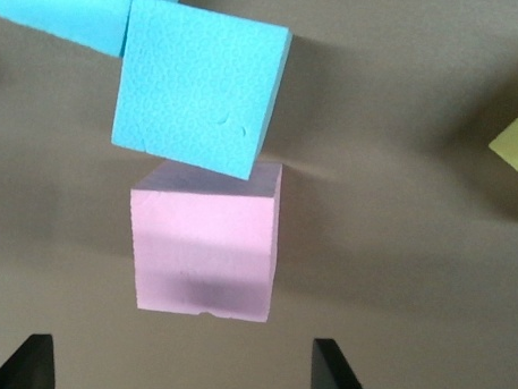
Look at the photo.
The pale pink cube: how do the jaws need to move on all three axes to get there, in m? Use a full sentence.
Seen from the gripper's frame, the fingertips reach the pale pink cube by moving 0.008 metres right, 0.034 metres up and 0.031 metres forward.

